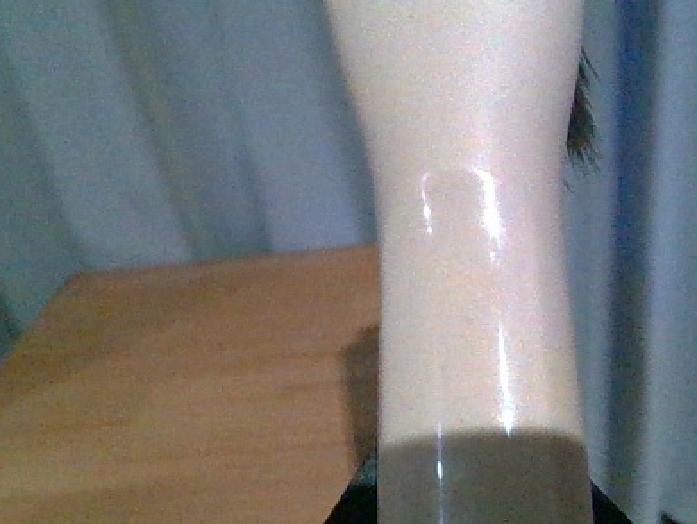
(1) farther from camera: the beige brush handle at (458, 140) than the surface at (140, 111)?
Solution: no
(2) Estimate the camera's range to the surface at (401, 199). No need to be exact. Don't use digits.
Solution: eighty-four millimetres
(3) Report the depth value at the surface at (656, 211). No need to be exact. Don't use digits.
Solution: six hundred twenty-three millimetres
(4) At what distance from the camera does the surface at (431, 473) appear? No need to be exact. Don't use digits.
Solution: sixty-nine millimetres
